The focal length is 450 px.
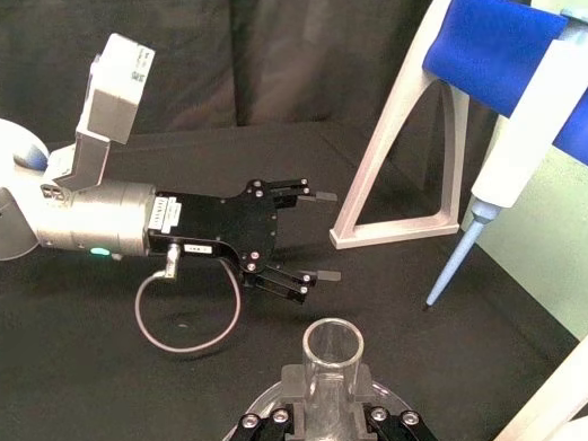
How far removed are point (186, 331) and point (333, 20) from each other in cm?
53.6

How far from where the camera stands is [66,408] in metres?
0.328

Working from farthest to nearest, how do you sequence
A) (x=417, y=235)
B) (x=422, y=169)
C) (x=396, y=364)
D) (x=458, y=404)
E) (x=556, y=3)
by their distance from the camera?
1. (x=422, y=169)
2. (x=556, y=3)
3. (x=417, y=235)
4. (x=396, y=364)
5. (x=458, y=404)

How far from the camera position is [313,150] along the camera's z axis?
0.710 m

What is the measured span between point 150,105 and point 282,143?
0.710ft

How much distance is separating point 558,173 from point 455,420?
554 millimetres

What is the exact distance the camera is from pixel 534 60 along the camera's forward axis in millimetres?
306

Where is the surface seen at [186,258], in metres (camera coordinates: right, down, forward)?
(-0.115, 0.042, 0.476)

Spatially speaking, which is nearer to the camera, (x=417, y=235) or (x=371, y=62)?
(x=417, y=235)

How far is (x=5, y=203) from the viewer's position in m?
0.304

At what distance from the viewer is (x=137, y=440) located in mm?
312

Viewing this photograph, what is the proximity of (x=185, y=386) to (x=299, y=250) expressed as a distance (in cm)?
20.5

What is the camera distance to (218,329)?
1.314ft

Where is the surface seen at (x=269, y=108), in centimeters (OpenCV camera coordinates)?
(-4.2, -18.9, 76.4)

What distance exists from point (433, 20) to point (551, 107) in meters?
0.174

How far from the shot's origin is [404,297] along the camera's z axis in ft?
1.495

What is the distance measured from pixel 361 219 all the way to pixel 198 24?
1.230 feet

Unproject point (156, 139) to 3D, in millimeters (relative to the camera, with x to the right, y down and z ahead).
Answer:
(-220, -129, 713)

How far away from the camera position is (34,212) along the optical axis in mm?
308

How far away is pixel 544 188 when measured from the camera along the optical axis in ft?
2.532

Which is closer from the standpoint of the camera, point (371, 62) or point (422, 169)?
point (371, 62)

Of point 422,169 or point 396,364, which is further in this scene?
point 422,169

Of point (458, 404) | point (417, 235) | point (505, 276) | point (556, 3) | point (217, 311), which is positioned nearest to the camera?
point (458, 404)
